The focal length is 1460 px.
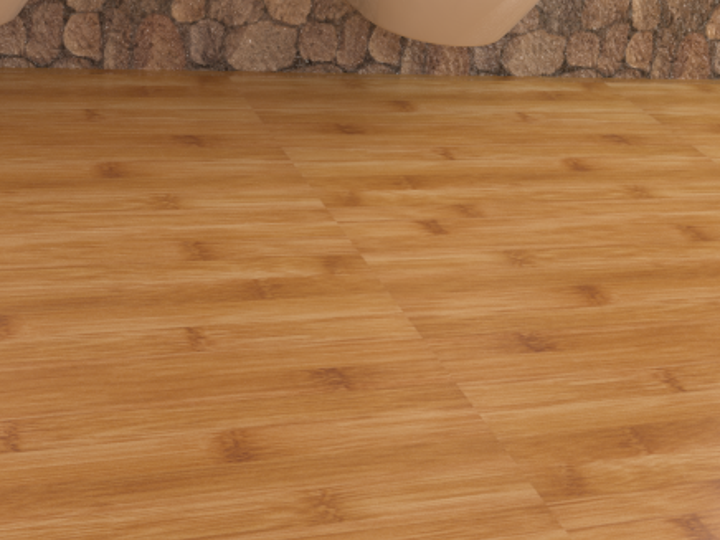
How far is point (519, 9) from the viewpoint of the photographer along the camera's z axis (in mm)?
2576

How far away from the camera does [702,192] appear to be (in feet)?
8.52

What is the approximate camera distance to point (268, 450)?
1.67 metres

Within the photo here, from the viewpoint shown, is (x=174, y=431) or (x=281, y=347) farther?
(x=281, y=347)

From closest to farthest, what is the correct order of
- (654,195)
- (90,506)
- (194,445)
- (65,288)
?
(90,506) → (194,445) → (65,288) → (654,195)

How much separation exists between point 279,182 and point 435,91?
25.6 inches

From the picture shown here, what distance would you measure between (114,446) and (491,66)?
1632mm

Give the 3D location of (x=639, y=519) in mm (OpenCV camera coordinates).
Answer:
(310, 277, 1614)

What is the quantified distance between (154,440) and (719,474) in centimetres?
65

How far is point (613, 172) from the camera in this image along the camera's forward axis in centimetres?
264

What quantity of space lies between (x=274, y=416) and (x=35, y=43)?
1269 millimetres

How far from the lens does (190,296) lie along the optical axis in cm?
201

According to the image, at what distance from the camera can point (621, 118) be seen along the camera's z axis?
9.66 feet

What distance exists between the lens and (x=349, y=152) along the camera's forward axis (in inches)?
101

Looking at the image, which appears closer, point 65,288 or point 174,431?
point 174,431

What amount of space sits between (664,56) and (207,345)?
166 cm

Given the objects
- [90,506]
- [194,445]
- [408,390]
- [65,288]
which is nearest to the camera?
[90,506]

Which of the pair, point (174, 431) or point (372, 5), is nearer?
point (174, 431)

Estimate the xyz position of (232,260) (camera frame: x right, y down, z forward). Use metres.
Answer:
(-0.18, -0.01, 2.12)

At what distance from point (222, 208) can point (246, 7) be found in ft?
2.26

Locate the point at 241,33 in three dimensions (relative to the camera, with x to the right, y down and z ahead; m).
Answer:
(-0.23, -0.46, 2.86)

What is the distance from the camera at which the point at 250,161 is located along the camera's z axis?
98.0 inches

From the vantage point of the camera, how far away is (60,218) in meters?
2.19
